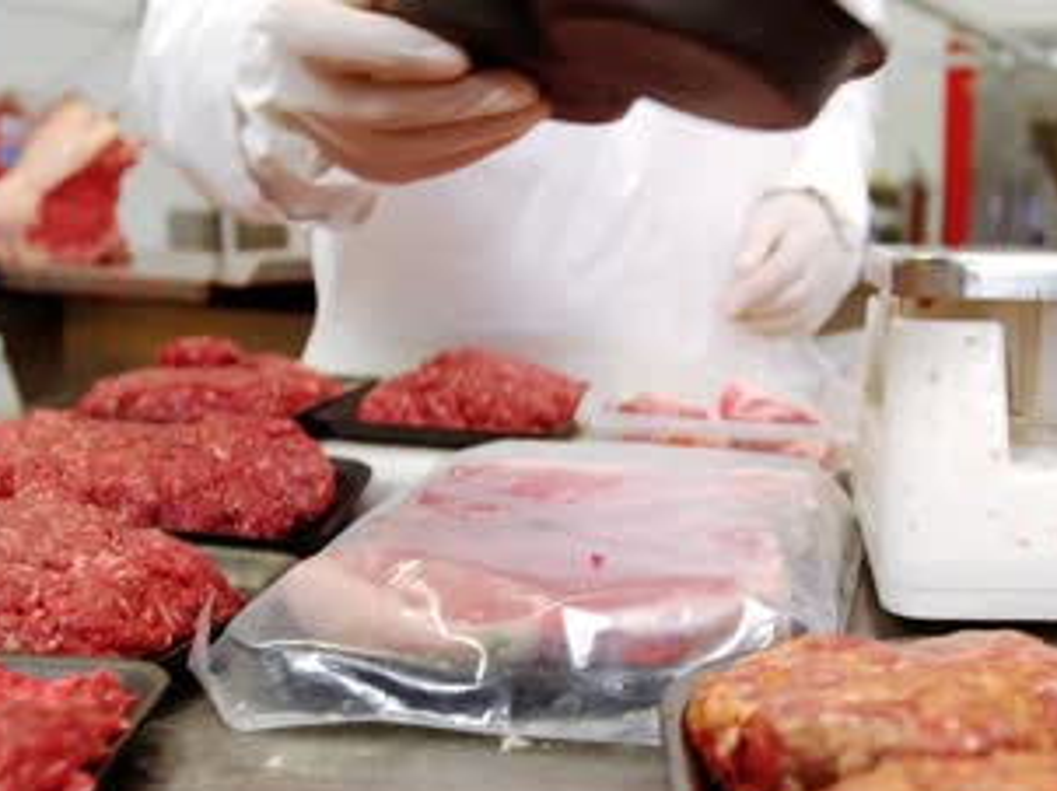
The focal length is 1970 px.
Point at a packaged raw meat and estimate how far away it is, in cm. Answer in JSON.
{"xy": [540, 589], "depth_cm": 72.5}
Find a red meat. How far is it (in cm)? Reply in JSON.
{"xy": [554, 568], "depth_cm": 75.5}
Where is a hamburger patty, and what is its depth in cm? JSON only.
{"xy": [887, 708], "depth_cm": 58.2}
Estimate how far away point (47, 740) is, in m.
0.602
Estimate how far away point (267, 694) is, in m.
0.694
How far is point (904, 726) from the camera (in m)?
0.576
